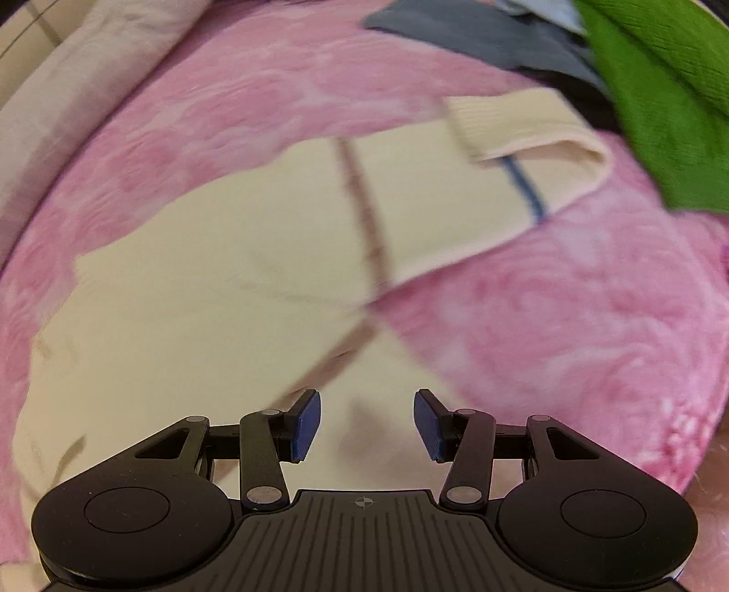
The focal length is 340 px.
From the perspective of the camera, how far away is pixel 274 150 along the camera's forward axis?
0.270m

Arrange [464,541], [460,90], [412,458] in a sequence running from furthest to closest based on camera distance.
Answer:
[460,90]
[412,458]
[464,541]

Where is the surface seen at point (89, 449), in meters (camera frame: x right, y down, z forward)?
(-0.250, 0.128, 0.223)

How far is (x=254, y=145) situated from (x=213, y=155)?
4.3 centimetres

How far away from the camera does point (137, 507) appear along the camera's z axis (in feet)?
0.148

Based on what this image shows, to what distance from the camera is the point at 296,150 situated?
0.266m

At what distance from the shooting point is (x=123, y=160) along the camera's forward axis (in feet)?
0.974

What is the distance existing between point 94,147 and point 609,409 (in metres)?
0.630

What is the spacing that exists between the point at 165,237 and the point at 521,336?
300mm

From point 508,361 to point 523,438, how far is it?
0.447ft

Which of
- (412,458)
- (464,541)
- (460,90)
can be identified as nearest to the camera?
(464,541)

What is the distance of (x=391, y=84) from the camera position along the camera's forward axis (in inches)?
10.83

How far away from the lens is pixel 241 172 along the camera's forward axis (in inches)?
10.56

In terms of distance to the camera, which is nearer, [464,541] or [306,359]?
[464,541]

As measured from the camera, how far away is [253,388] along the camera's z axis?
8.70 inches

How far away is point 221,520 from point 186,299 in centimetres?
23.2

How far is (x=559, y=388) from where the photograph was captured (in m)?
0.196

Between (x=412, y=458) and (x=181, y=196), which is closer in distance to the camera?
(x=412, y=458)

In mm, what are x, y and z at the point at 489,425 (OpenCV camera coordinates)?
(37, 31, 84)

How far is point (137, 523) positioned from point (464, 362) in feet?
0.658

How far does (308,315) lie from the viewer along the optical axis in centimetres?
22.9

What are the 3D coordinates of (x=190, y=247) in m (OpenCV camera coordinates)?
(-0.139, -0.056, 0.256)
